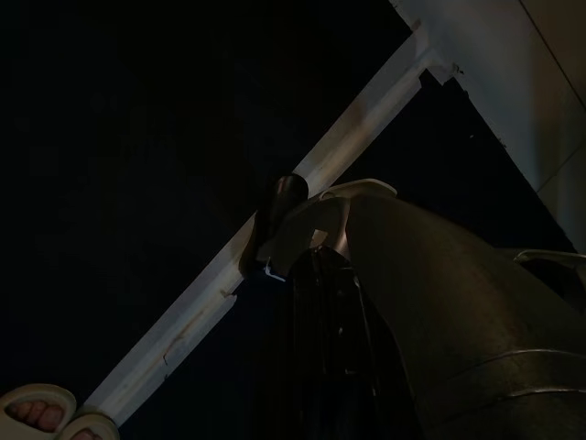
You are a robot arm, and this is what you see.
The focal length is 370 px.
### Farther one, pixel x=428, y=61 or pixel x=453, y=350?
pixel x=428, y=61

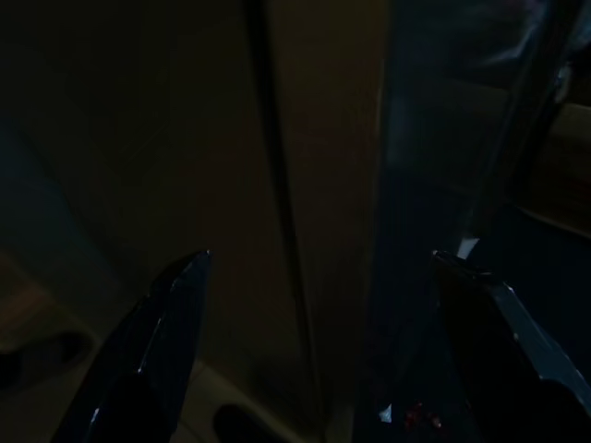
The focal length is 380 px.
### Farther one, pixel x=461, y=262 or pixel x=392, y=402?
pixel x=392, y=402

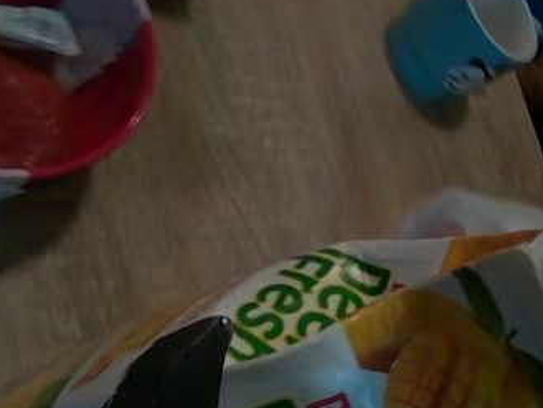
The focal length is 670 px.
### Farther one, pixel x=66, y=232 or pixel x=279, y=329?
pixel x=66, y=232

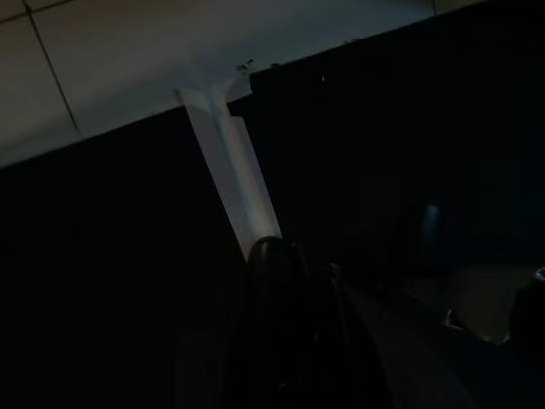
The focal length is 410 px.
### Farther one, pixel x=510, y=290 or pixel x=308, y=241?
pixel x=308, y=241

